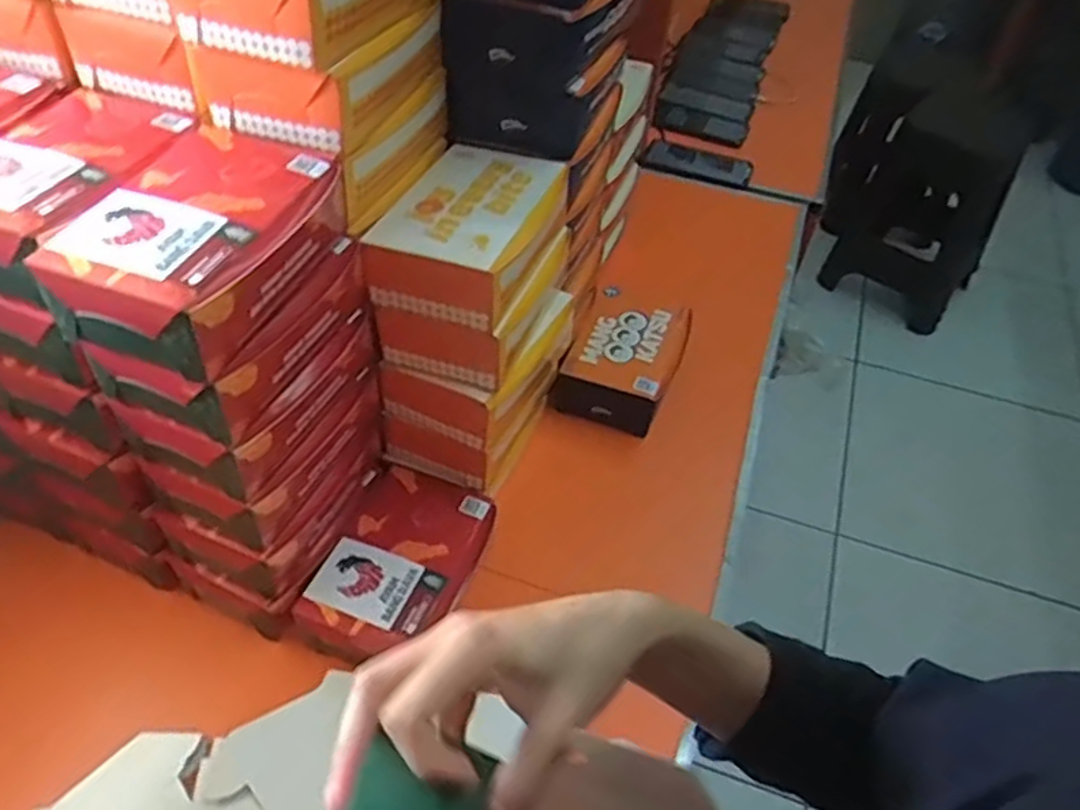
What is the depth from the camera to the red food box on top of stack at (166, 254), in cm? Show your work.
Edges: (93, 344), (292, 146)
True size across the view: about 18.6 cm
Size in pixels = sqrt((292 - 93)^2 + (344 - 146)^2) = 281 px
Focal length: about 800 px
Depth = focal length * true size / size in pixels = 800 * 18.6 / 281 = 53.0 cm
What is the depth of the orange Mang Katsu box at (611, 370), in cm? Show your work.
Edges: (643, 295), (591, 422)
True size across the view: about 15.9 cm
Size in pixels = sqrt((643 - 591)^2 + (422 - 295)^2) = 137 px
Depth = focal length * true size / size in pixels = 800 * 15.9 / 137 = 92.8 cm
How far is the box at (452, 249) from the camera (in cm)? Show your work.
Edges: (373, 302), (566, 165)
True size across the view: about 19.7 cm
Size in pixels = sqrt((566 - 373)^2 + (302 - 165)^2) = 237 px
Depth = focal length * true size / size in pixels = 800 * 19.7 / 237 = 66.5 cm
